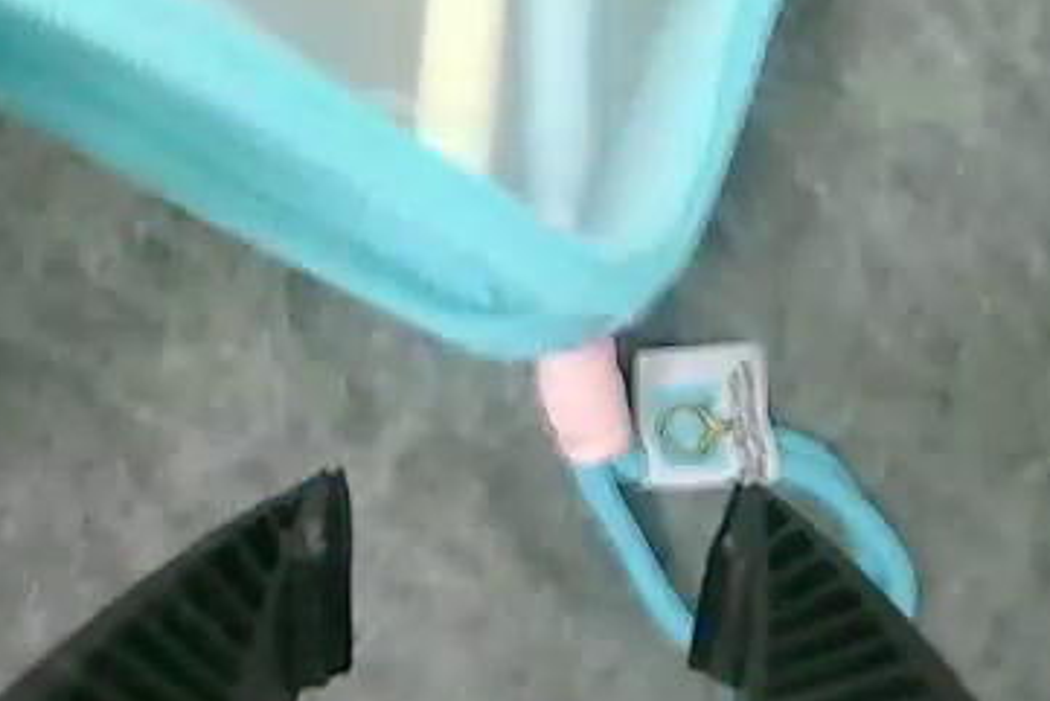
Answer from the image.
Can I get the width of the small tag seen at (705, 414), in cm? Just the number.
Answer: 2.7
From this vantage point, how far off is the small tag seen at (705, 414), in cm? Just the number.
Answer: 27.6
